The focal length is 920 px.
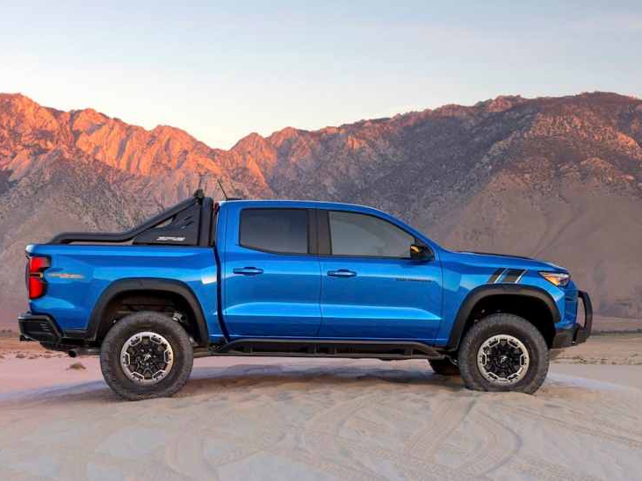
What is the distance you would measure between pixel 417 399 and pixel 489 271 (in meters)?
1.74

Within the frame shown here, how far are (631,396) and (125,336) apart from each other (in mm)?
5467

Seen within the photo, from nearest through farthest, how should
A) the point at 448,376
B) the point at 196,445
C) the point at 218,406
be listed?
the point at 196,445, the point at 218,406, the point at 448,376

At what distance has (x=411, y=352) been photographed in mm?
9913

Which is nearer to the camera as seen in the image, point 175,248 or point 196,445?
point 196,445

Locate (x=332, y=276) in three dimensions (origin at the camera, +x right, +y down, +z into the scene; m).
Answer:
(0.12, 0.38, 9.69)

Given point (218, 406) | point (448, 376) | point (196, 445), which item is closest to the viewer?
point (196, 445)

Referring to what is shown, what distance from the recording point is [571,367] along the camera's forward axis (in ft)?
88.7

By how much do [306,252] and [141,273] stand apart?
5.74 ft

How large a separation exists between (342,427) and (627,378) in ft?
56.4

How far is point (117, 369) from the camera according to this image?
948 centimetres

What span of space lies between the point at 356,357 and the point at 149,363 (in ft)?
7.07

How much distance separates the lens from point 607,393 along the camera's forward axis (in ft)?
33.6

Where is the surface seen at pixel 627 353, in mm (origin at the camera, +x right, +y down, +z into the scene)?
(13832, 5094, 41914)

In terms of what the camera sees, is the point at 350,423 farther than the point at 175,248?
No

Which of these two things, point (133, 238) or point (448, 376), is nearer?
point (133, 238)

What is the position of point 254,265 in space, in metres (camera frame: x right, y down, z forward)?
(-0.70, 0.26, 9.64)

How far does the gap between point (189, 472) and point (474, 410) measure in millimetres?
3082

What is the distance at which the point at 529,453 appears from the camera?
7218mm

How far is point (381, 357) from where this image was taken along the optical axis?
387 inches

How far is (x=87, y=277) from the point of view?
9.52 meters

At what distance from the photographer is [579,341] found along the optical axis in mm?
10369

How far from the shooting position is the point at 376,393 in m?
9.52
